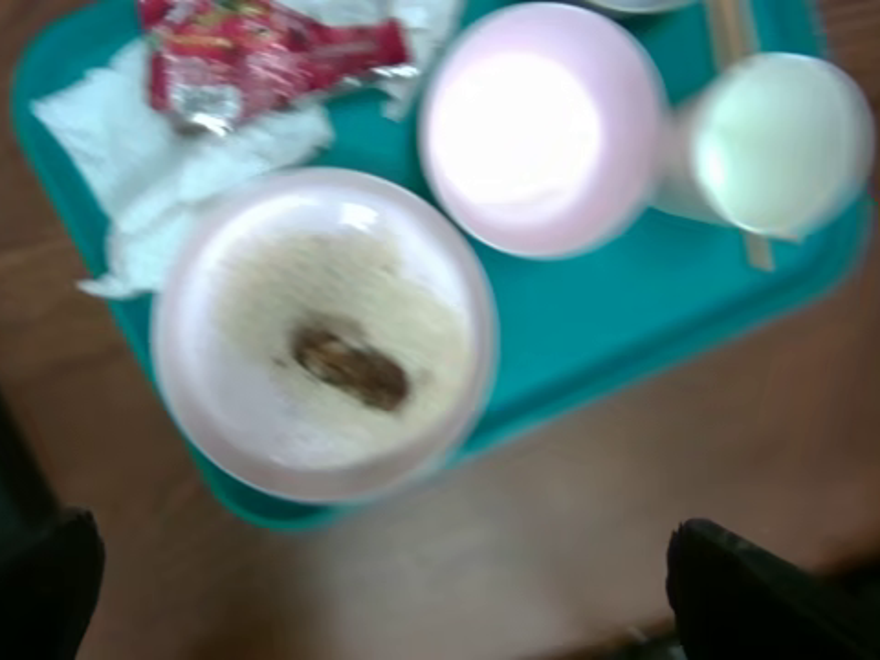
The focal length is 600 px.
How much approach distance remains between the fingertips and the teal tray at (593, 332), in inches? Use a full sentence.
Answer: Along where the gripper points, the separation between its tips and the teal tray is 9.8 inches.
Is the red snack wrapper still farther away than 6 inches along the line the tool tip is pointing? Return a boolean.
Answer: True
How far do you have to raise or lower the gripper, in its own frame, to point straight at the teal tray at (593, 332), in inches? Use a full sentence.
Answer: For the arm to point straight at the teal tray at (593, 332), its up/down shift in the gripper's own frame is 3.3 inches down.
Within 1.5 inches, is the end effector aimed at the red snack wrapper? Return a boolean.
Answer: False
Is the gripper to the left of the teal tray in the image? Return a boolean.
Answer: True
